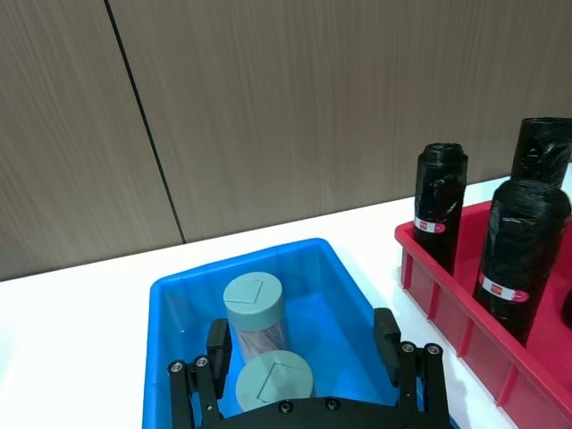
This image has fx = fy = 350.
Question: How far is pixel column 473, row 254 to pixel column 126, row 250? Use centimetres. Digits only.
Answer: 45.2

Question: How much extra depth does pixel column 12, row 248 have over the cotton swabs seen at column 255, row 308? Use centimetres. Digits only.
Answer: 18.9

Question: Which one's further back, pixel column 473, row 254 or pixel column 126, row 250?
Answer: pixel column 126, row 250

